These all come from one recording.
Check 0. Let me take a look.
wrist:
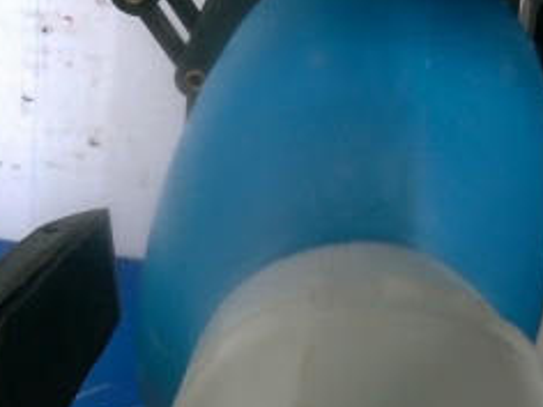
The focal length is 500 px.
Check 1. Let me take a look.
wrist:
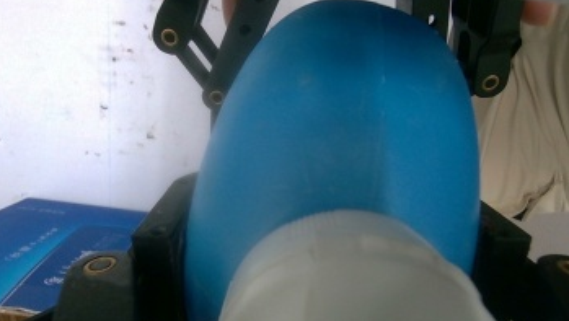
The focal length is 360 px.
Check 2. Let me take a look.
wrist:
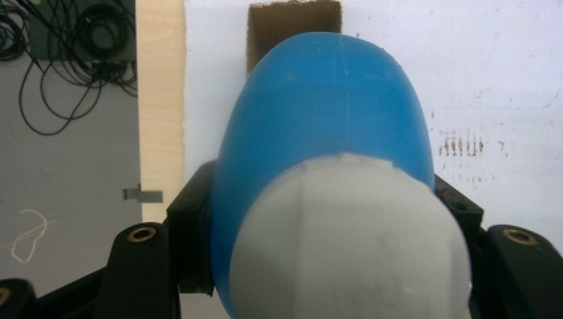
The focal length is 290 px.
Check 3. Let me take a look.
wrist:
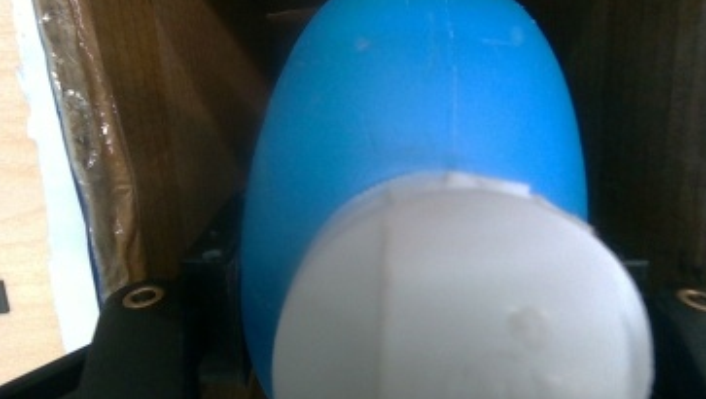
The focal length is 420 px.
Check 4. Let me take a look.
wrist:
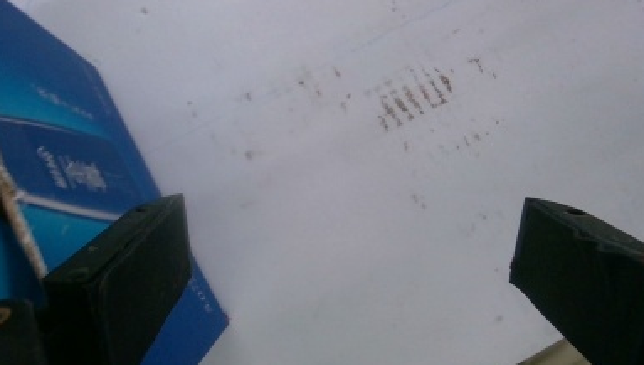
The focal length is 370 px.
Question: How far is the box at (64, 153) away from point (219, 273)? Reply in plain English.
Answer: ~15.2 cm

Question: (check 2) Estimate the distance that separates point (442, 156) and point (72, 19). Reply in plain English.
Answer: Around 133.2 cm, point to point.

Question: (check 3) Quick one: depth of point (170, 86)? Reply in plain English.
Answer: That's 8.0 cm.

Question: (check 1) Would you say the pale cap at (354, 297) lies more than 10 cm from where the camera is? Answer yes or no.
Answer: no

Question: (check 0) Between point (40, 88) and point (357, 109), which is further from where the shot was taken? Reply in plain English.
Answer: point (40, 88)

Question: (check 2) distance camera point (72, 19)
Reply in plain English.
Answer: Roughly 108.5 cm from the viewpoint.

